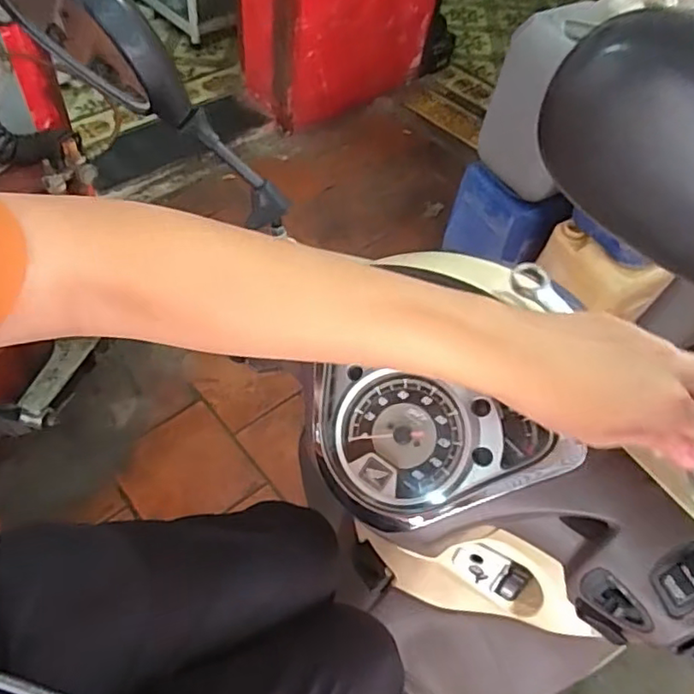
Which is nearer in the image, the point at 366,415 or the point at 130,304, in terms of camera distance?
the point at 130,304

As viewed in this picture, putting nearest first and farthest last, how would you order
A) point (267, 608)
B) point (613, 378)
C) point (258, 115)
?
point (613, 378) → point (267, 608) → point (258, 115)

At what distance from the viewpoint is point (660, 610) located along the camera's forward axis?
1.158ft

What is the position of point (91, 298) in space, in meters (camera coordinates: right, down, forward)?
(-0.127, -0.024, 0.281)

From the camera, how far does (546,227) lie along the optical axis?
5.339 feet

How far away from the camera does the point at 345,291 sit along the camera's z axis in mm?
301

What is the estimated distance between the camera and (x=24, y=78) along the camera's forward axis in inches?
61.48

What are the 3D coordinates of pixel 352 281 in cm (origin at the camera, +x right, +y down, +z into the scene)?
(0.1, -3.3, 30.6)

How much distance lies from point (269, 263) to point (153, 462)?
4.432ft

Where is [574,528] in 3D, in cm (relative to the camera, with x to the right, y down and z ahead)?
(14.0, 11.3, 38.1)

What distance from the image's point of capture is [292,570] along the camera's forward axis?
0.530 meters

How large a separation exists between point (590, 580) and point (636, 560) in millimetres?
32

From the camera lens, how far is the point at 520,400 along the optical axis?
1.069 feet

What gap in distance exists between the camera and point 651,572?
0.354 m

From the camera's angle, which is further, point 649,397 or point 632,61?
point 649,397

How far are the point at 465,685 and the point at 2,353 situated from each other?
1.082m

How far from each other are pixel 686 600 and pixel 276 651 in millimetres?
308

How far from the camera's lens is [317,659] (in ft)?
1.609

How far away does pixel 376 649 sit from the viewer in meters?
0.524

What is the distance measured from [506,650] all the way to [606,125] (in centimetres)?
61.7

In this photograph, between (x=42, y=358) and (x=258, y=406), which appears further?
(x=258, y=406)

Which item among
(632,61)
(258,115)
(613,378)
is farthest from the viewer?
(258,115)

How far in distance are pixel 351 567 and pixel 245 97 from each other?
2015 mm
